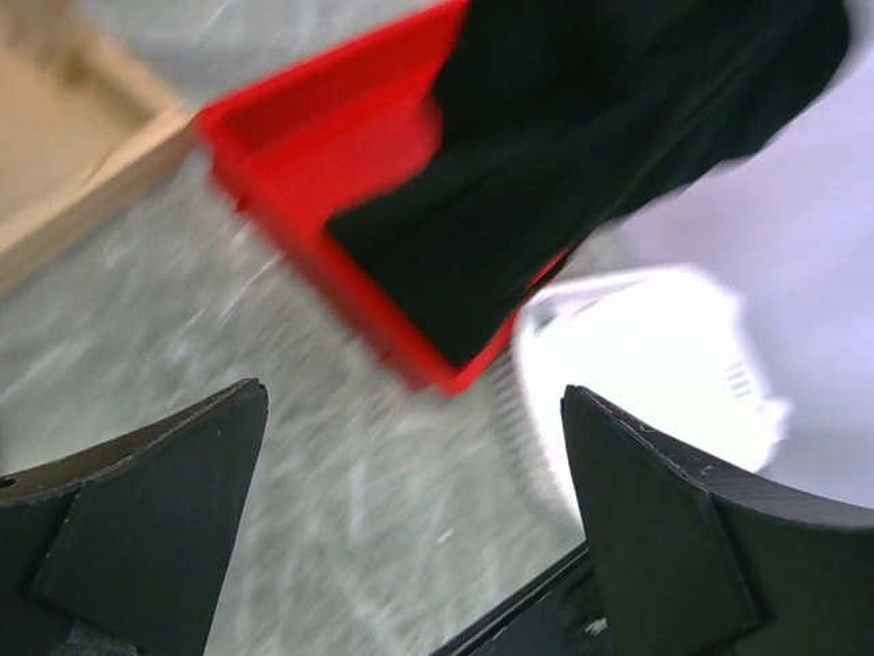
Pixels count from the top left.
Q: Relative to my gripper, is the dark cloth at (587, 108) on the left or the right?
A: The answer is right.
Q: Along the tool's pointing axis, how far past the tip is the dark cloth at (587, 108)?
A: Looks like 0.180 m.
